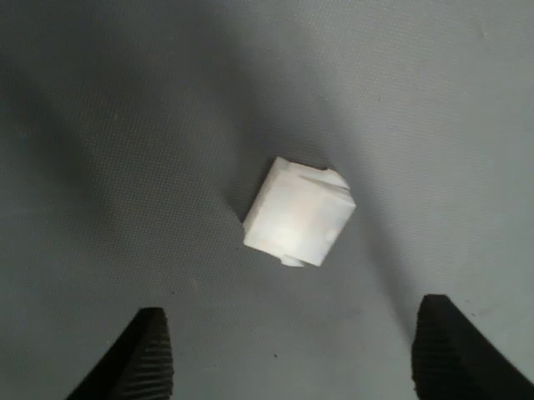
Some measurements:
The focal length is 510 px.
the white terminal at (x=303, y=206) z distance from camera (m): 0.137
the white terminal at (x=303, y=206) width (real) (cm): 2.5
